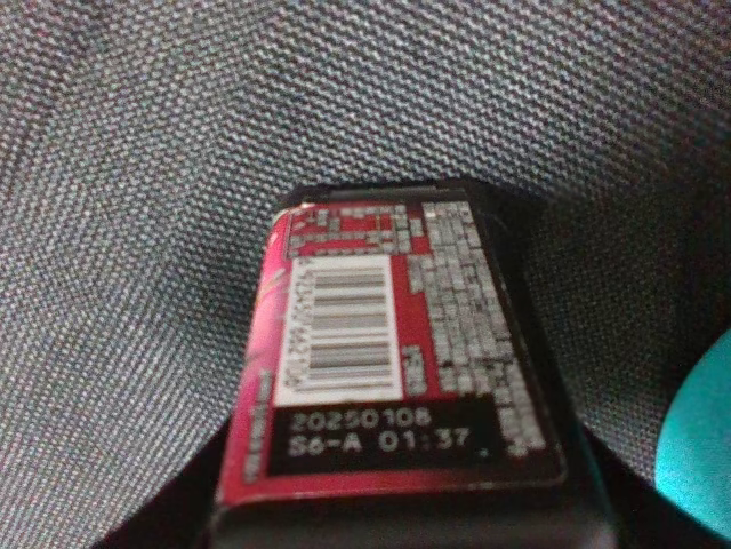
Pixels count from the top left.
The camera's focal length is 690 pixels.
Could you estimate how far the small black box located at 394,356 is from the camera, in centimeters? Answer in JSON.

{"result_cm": 9.3}

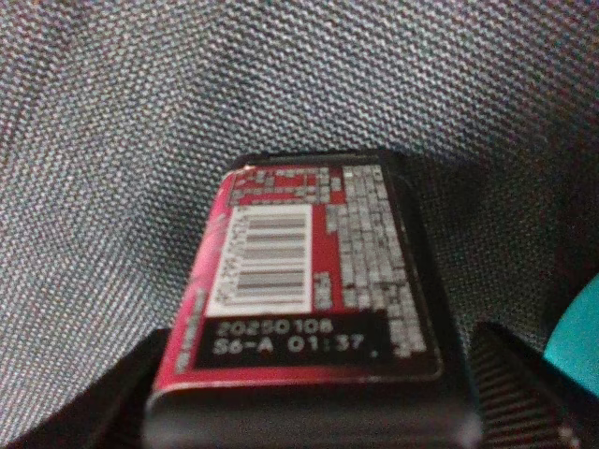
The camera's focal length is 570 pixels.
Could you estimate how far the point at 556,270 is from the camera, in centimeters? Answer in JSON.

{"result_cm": 14.5}

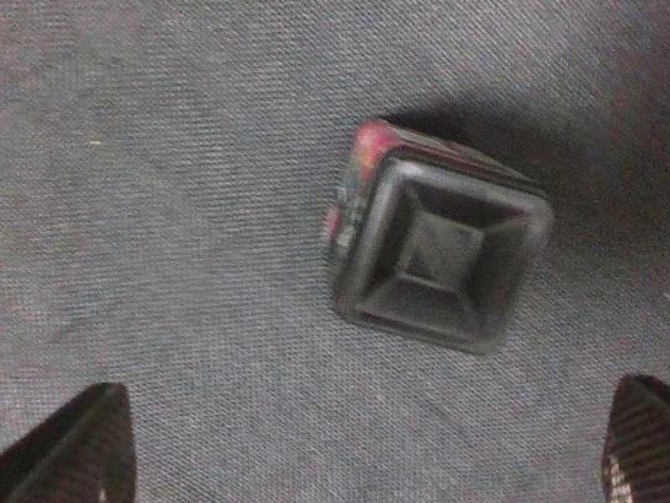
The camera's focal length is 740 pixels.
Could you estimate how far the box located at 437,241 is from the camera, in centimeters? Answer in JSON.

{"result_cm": 16.6}

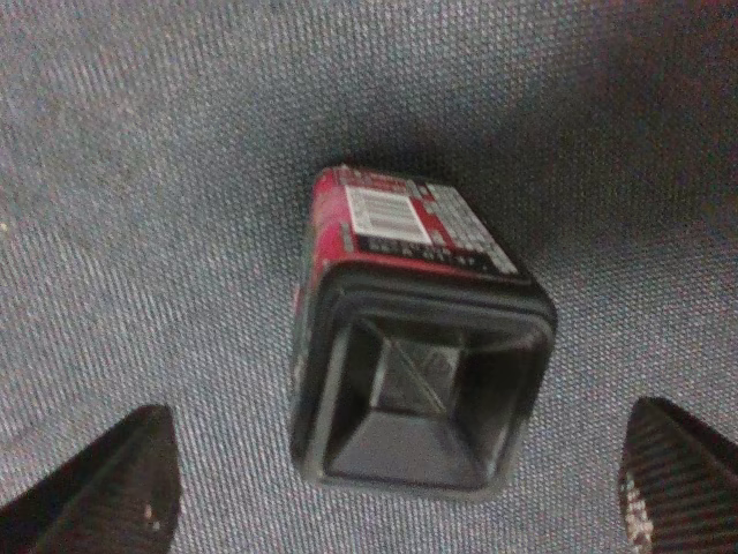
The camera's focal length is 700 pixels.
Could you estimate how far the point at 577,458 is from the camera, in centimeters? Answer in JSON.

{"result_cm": 23.0}

